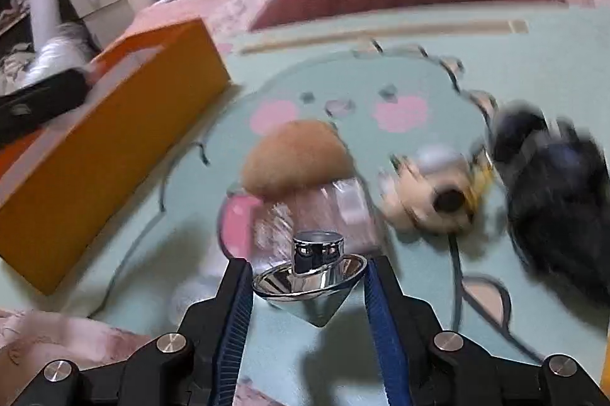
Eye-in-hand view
Q1. The brown plush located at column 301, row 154 stays where it is. Does the small chick toy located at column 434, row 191 need to be moved left or right to reach it?
[1] left
[2] right
A1. [1] left

Q2. if the fingers only open to 10cm, is the brown plush too wide for them?
[1] Yes
[2] No
A2. [2] No

